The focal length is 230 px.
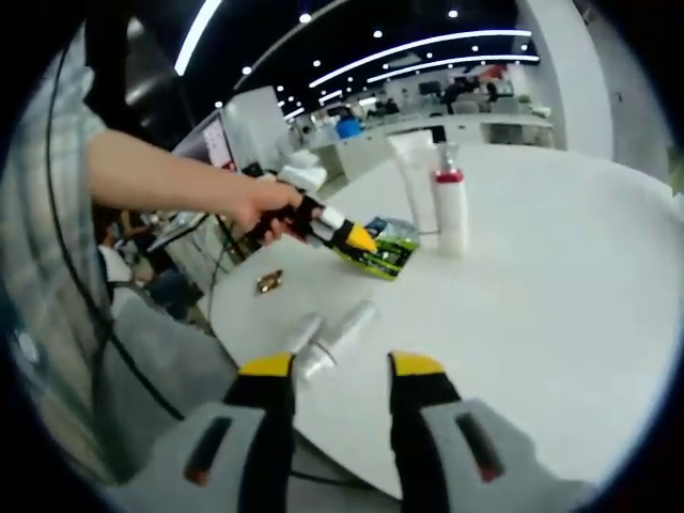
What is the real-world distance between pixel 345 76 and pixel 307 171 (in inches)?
241.34

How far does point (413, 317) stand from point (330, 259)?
212 millimetres

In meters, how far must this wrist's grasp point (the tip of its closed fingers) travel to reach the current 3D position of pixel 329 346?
0.11

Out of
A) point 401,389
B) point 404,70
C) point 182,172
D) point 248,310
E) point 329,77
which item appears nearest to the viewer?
point 401,389

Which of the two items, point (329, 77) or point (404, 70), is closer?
point (404, 70)

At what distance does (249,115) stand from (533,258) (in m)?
4.99

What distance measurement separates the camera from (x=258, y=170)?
424.3cm

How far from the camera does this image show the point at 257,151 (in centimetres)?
397.2

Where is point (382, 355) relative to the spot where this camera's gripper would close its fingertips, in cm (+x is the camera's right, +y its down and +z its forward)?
(3.2, 5.6, 10.0)

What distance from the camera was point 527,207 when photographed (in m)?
0.34

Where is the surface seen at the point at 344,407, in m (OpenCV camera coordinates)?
(0.002, 0.154, 0.188)

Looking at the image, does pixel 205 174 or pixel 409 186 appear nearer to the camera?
pixel 205 174

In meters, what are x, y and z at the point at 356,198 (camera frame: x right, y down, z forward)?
(0.041, -0.169, 0.653)

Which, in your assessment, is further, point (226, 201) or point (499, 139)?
point (499, 139)

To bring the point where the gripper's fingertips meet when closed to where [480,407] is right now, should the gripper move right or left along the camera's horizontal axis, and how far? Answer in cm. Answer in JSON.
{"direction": "right", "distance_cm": 3.1}

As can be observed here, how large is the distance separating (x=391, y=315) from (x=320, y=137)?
353.5 cm

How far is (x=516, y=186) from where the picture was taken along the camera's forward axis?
1.354ft

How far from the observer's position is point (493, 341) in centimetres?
18.6

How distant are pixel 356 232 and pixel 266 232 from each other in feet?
0.44

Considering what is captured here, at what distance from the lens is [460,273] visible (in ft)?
0.93

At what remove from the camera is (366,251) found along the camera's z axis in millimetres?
352

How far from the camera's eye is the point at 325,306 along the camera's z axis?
32.5 centimetres

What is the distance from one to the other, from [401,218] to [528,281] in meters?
0.29

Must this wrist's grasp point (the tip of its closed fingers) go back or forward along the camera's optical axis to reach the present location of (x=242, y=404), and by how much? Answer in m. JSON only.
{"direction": "back", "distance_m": 0.067}

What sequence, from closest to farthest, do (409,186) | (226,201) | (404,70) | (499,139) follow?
(226,201)
(409,186)
(499,139)
(404,70)

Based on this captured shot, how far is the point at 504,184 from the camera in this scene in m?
0.44

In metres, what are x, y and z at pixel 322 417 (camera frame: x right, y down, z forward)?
(-0.021, 0.166, 0.184)
